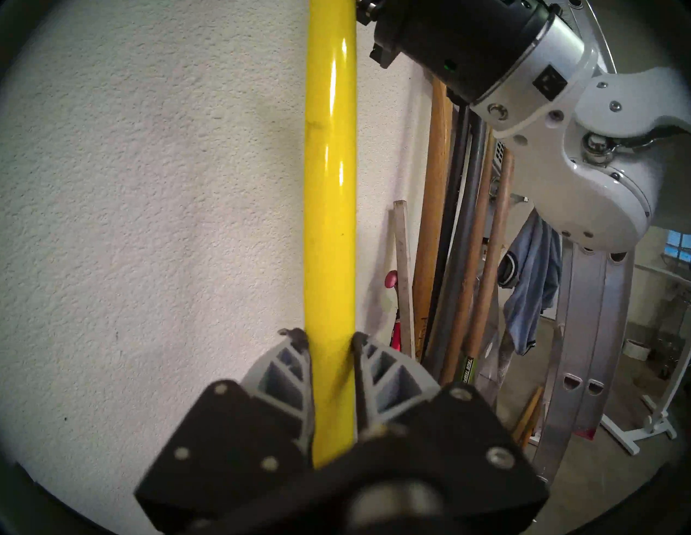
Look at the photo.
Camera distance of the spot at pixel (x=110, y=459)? About 17.6 centimeters.
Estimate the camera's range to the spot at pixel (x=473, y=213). About 59.3 centimeters.
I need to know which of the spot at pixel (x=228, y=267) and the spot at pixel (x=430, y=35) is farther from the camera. The spot at pixel (x=228, y=267).
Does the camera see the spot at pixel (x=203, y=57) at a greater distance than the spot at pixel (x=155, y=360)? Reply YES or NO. NO.
